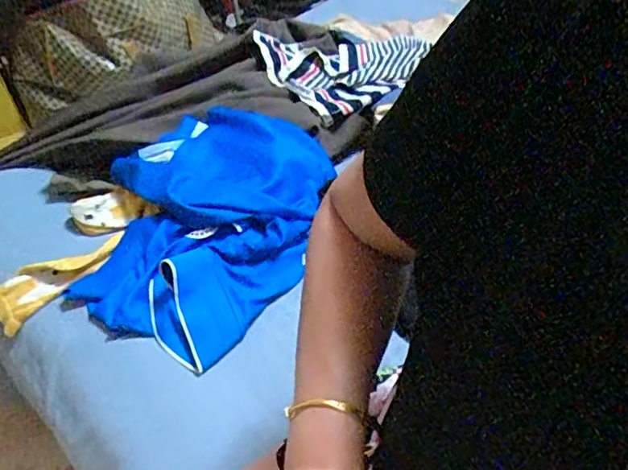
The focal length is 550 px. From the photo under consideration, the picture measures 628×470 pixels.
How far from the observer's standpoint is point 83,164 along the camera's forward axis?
874 mm

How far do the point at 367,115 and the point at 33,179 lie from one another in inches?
22.60

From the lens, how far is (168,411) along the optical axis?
2.147 feet

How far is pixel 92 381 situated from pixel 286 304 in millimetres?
261

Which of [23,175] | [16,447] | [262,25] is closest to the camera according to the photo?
[23,175]

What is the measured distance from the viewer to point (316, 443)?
358 mm

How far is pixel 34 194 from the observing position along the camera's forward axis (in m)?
0.907

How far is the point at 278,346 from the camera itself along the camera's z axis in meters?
0.709

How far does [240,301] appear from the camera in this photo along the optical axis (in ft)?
2.406

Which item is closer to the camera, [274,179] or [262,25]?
[274,179]

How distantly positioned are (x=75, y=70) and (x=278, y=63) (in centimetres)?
94.4

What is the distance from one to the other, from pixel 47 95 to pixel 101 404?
1352 millimetres

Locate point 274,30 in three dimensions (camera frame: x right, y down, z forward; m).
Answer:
(-0.075, -0.385, 1.036)

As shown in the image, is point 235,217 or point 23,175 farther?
point 23,175

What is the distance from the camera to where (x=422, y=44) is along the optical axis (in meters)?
1.112

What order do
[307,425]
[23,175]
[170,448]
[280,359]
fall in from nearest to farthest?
[307,425] → [170,448] → [280,359] → [23,175]

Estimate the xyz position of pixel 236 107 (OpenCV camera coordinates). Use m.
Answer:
(-0.127, -0.209, 0.900)

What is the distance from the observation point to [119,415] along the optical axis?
65.6 cm

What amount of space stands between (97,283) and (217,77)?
39.7cm

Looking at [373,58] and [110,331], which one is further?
[373,58]

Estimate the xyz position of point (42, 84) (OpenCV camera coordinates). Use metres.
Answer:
(-0.837, -0.465, 1.693)

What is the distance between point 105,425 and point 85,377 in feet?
0.237

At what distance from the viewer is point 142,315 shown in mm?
727
